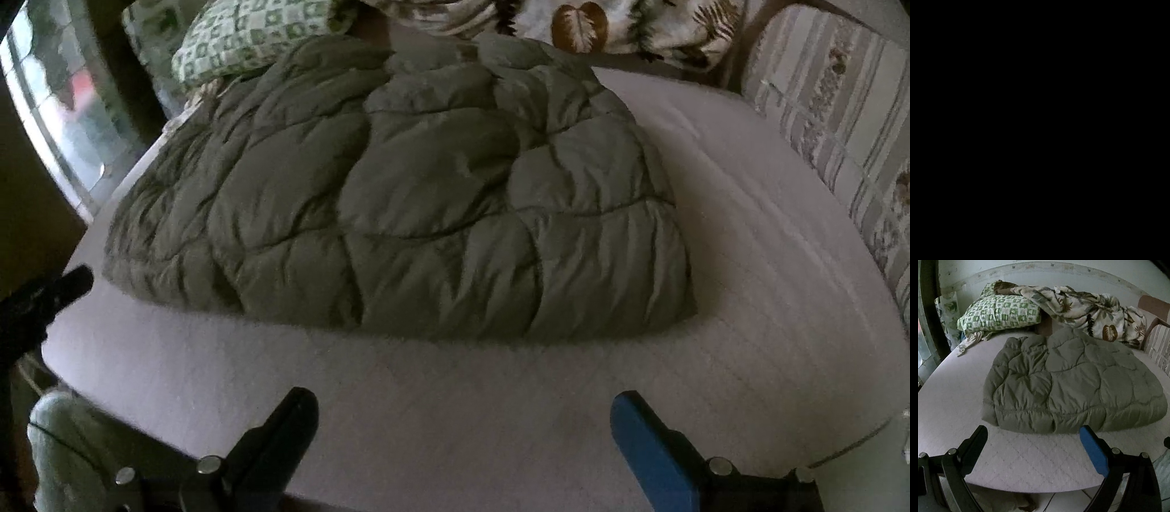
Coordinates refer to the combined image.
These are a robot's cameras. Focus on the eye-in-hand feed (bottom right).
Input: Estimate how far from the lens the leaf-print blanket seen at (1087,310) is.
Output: Depth: 58.3 centimeters.
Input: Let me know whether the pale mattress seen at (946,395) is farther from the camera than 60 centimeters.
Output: no
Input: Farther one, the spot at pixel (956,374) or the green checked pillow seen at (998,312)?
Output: It's the green checked pillow seen at (998,312).
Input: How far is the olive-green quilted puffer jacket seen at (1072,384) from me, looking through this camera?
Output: The depth is 20.1 centimeters.
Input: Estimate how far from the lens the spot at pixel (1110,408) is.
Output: About 18.3 centimeters.
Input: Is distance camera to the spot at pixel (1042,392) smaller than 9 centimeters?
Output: no
